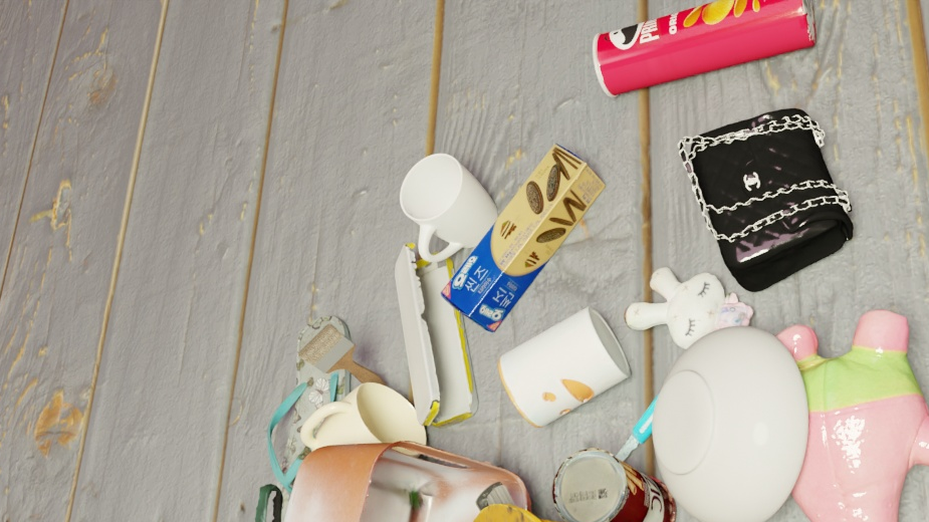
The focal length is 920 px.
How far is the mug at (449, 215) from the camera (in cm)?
102.7
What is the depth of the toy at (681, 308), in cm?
88.8
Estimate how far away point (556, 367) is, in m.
0.864
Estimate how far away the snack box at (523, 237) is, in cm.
99.1
